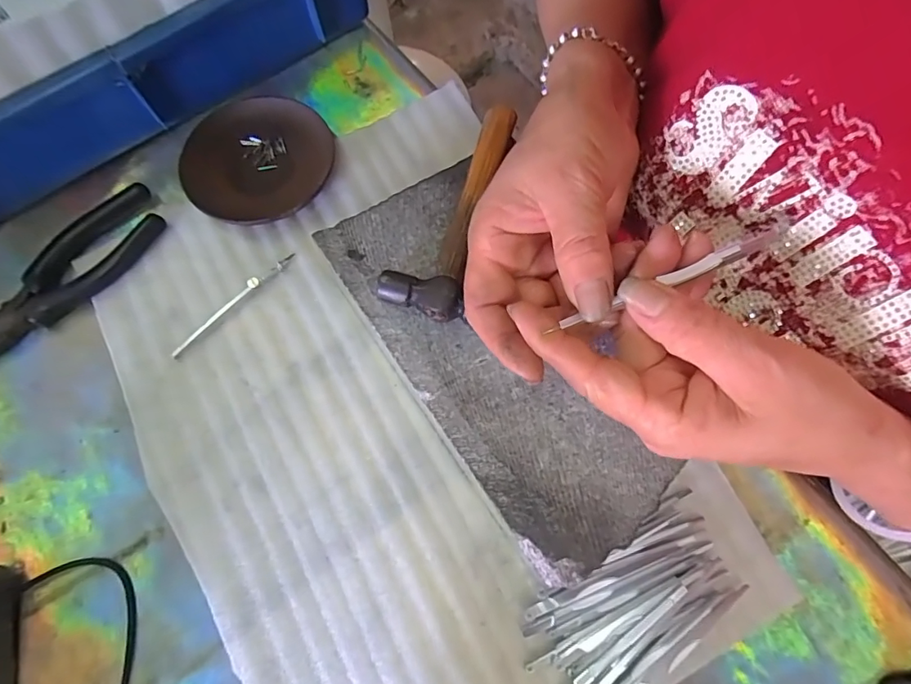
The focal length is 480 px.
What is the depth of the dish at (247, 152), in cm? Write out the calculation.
Edge pixels: (179, 157), (335, 157)
Real span ≈ 12.1 cm
Span in the image = 335 - 179 = 156 px
Distance = focal length * real span / span in the image = 480 * 12.1 / 156 = 37.2 cm
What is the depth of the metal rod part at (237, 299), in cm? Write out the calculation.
Edge pixels: (171, 354), (294, 253)
Real span ≈ 11.5 cm
Span in the image = sqrt((294 - 171)^2 + (354 - 253)^2) = 159 px
Distance = focal length * real span / span in the image = 480 * 11.5 / 159 = 34.7 cm
